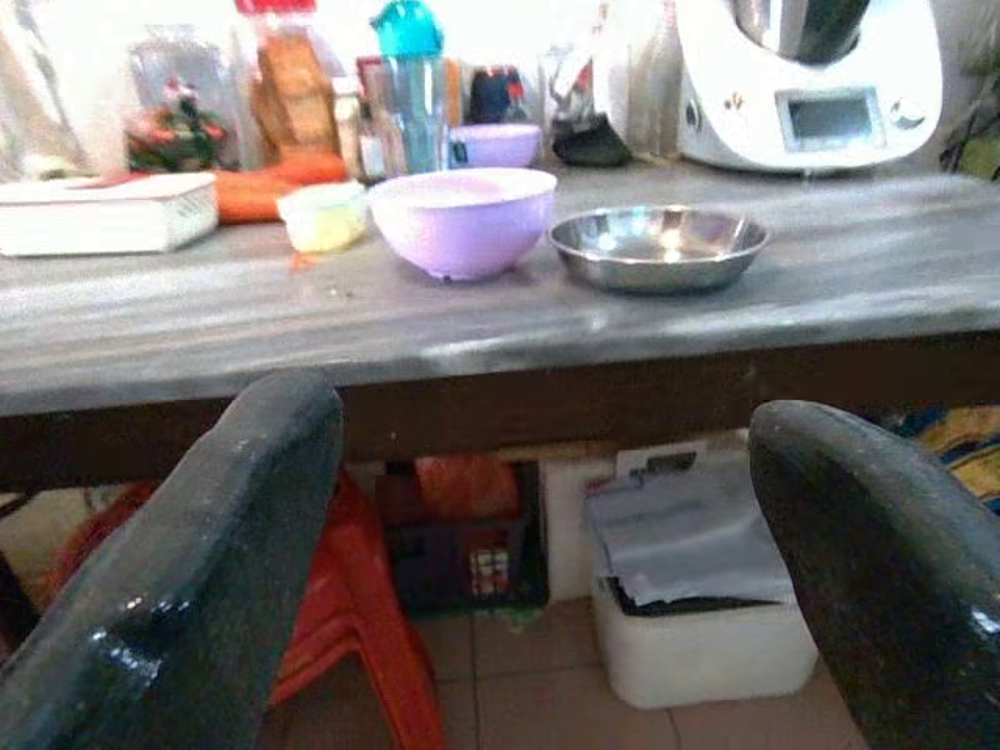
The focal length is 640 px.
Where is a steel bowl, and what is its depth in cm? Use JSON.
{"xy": [644, 249], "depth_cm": 49.9}
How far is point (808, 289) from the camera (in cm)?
42.2
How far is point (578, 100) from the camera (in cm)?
91.8
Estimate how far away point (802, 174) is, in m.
0.76
